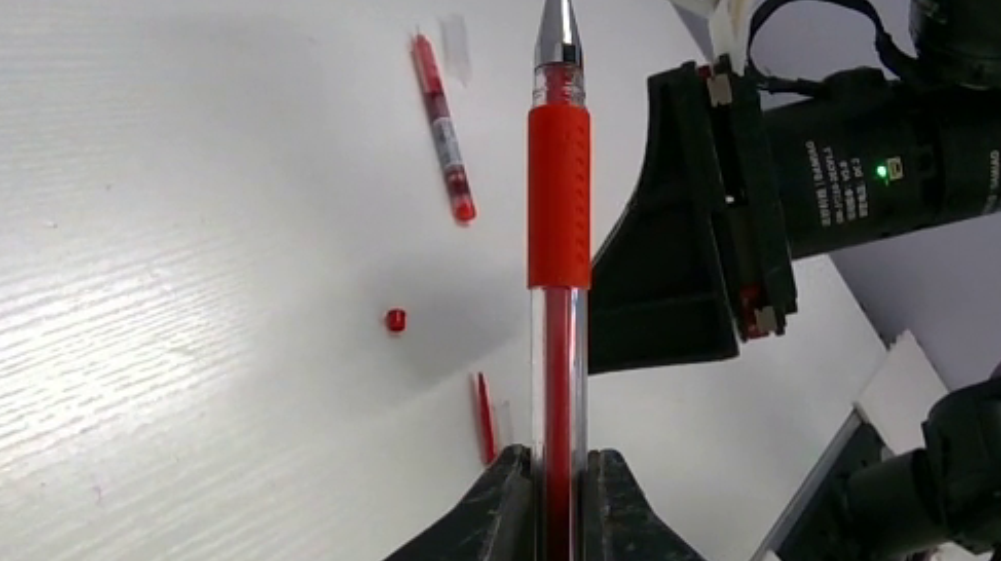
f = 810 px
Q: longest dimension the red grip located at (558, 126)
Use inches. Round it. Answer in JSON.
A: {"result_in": 1}
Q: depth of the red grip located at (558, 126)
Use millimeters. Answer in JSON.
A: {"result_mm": 128}
